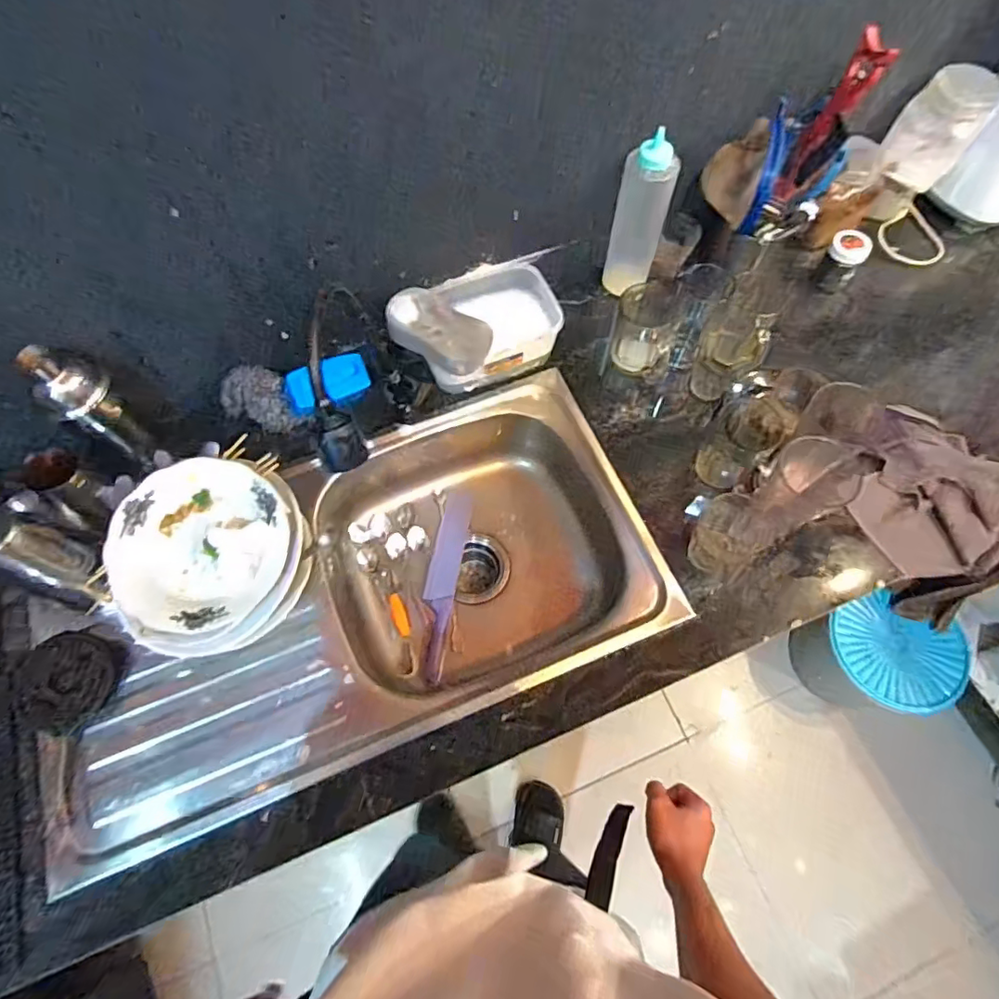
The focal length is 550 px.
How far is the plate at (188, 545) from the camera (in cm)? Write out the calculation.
Edge pixels: (102, 548), (292, 548)
Real size across the view ≈ 20.5 cm
Size in pixels = 292 − 102 = 190 px
Distance from the camera = focal length × real size / size in pixels = 550 × 20.5 / 190 = 59.3 cm
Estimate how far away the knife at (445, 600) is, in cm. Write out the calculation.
Edge pixels: (461, 490), (425, 680)
Real size across the view ≈ 28.3 cm
Size in pixels = √((461 − 425)² + (680 − 490)²) = 193 px
Distance from the camera = focal length × real size / size in pixels = 550 × 28.3 / 193 = 80.6 cm
